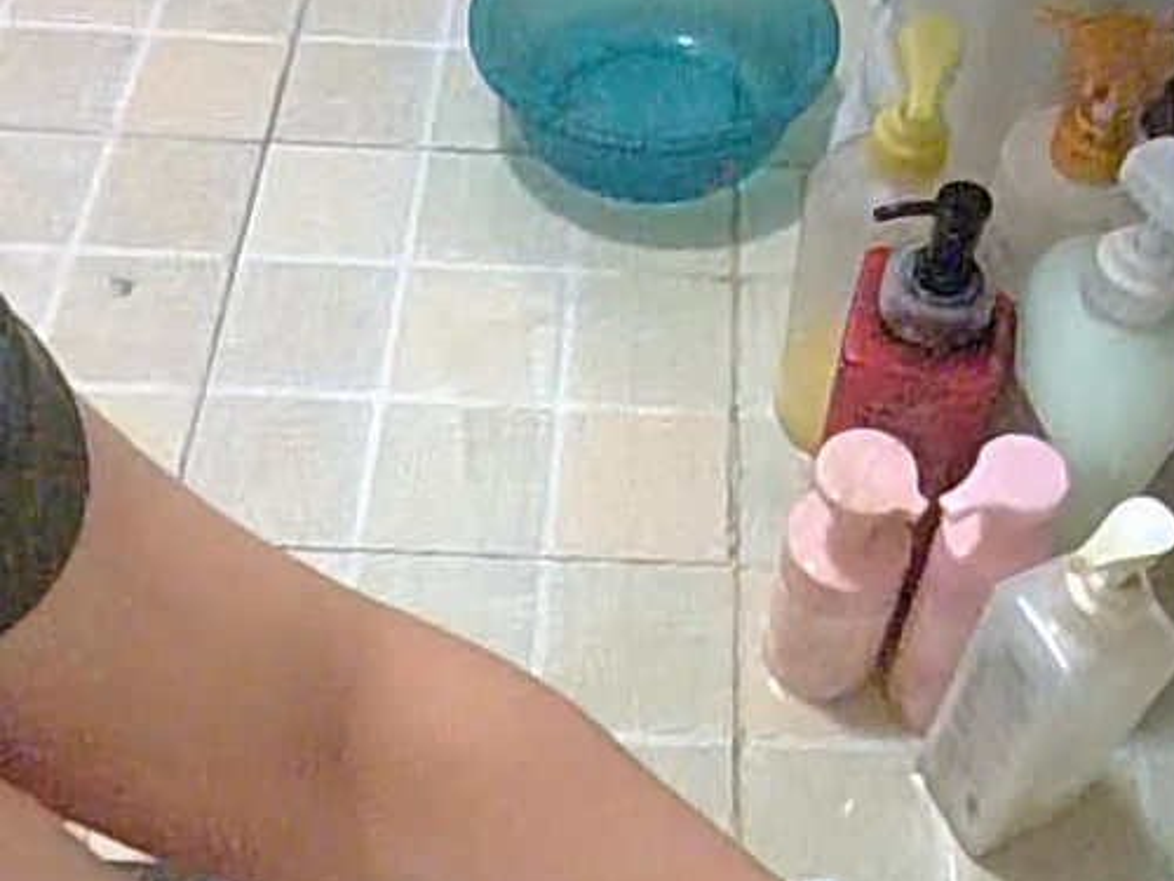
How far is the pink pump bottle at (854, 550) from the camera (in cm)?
64.2
